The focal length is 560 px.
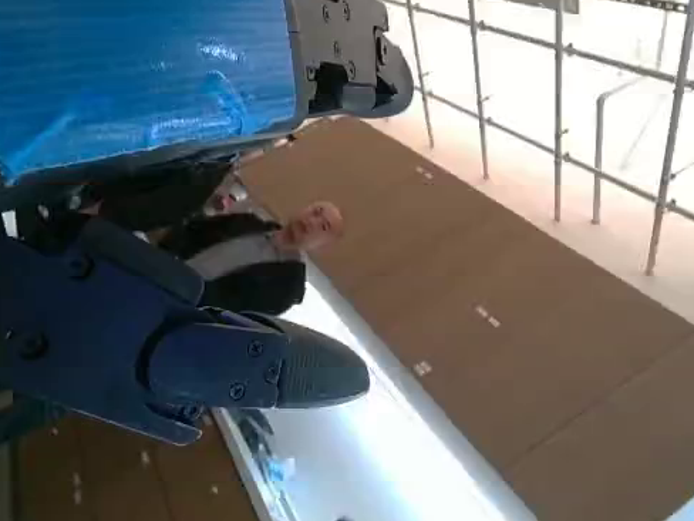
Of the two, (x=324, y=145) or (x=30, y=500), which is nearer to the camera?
(x=30, y=500)

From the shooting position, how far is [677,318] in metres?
1.988

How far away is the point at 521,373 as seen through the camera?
199.9cm

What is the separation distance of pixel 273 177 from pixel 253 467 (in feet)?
5.981

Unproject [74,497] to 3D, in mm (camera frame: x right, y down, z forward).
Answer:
(-1024, 892, 2058)

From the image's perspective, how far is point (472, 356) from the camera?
6.885 ft

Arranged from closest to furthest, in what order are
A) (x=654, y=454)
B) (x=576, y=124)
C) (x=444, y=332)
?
(x=654, y=454) → (x=444, y=332) → (x=576, y=124)

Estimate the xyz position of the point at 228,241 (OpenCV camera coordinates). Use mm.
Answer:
(-429, -70, 1990)

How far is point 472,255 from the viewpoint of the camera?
8.061 feet

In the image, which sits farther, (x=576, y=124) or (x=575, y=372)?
(x=576, y=124)

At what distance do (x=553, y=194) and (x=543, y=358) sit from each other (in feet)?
5.240

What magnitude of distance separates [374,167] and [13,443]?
220.5 cm

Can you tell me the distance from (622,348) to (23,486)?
2.301m

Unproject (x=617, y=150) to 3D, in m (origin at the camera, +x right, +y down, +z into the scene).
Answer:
(1.457, -0.597, 3.075)

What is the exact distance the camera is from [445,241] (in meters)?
2.556

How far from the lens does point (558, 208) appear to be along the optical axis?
125.72 inches

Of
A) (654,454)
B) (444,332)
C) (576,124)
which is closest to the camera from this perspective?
(654,454)

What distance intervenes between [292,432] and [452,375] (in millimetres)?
726

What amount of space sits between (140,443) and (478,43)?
2.922 m

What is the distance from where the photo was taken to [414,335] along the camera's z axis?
7.337ft

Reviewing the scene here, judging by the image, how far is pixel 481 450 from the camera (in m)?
1.848

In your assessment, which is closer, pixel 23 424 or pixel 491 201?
pixel 23 424

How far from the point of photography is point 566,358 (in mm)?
1992
